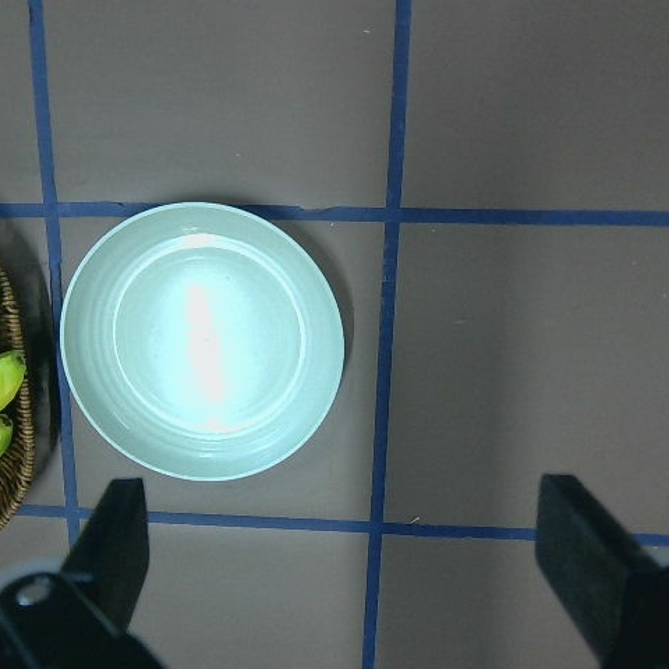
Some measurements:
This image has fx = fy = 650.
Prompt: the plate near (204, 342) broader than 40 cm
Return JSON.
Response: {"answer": false}

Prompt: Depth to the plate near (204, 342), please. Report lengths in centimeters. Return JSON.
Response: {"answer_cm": 46.7}

